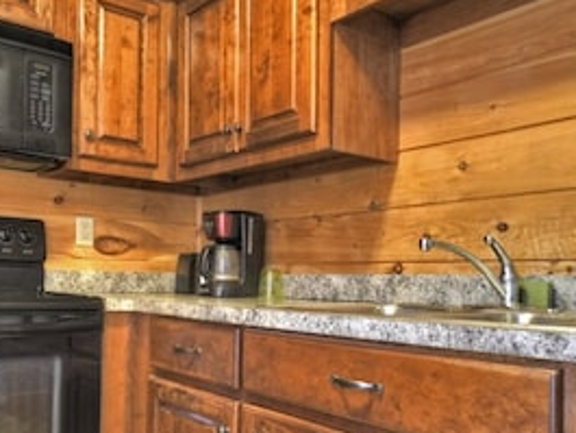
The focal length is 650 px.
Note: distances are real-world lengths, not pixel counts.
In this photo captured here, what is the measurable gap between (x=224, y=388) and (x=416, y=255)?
68 centimetres

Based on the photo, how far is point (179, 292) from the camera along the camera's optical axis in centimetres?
260

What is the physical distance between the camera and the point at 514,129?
66.3 inches

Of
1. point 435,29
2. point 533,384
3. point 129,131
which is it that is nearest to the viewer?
point 533,384

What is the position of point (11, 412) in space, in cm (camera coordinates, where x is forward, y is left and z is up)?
(174, 75, -53)

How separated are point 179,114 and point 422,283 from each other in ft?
3.64

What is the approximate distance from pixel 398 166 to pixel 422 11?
0.44 meters

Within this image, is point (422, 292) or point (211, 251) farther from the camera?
point (211, 251)

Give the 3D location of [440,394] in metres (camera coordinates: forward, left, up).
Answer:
(1.07, -0.25, -0.30)

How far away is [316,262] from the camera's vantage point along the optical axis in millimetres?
2189

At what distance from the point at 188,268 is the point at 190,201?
12.0 inches

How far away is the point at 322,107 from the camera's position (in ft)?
6.04

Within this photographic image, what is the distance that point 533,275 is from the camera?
1.58 metres

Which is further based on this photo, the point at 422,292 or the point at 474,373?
the point at 422,292

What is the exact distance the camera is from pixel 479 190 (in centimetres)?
174

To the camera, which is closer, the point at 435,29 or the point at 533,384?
the point at 533,384

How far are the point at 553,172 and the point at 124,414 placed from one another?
4.53 ft

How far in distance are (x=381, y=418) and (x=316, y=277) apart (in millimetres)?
1007

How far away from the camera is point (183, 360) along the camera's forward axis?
1.74 meters

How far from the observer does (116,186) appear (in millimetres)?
2515

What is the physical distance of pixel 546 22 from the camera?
163 centimetres

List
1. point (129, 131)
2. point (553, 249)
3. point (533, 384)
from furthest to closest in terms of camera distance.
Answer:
point (129, 131) → point (553, 249) → point (533, 384)

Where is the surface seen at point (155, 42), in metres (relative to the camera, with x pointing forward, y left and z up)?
(2.42, 0.48, 0.62)
